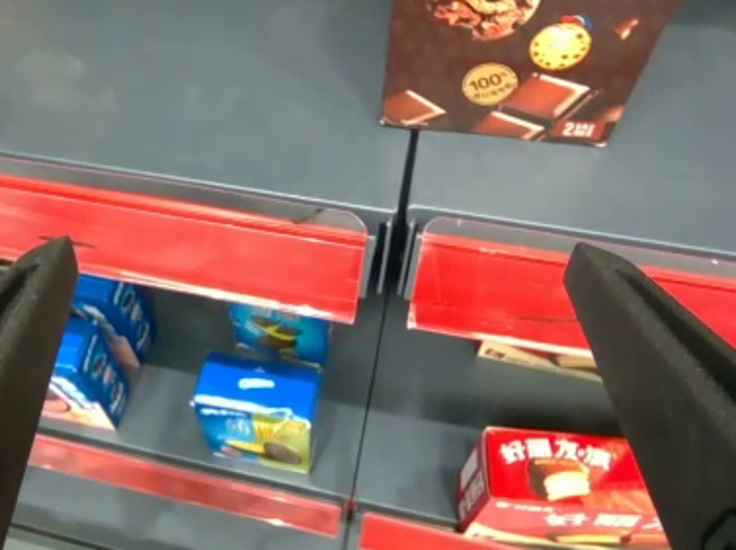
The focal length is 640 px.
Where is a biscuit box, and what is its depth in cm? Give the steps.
Location: (539, 28)
Endpoints: (388, 18), (659, 39)
Span in pixels = √((659 − 388)² + (39 − 18)²) = 272 px
Physical span ≈ 9.1 cm
Depth = focal length × physical span / span in pixels = 640 × 9.1 / 272 = 21.4 cm
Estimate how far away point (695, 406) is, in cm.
8.4
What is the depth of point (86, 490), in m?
0.970
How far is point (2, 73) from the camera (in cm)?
30.8
